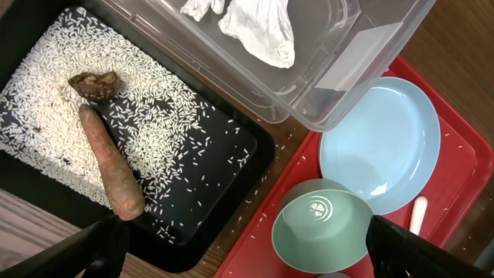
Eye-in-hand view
> How far off are the gripper fingertips from the brown stick scrap seen at (x=112, y=165)?
211 millimetres.
> Along the approach vector, what's the offset from the TCP to the tissue seen at (x=258, y=27)?
225 millimetres.
> In the gripper's own coordinates, how far up or down is the tissue seen at (x=258, y=27) from its approach axis?
62 millimetres up.
> Work out how far left or right the tissue seen at (x=258, y=27) is from the claw.
12 millimetres right.
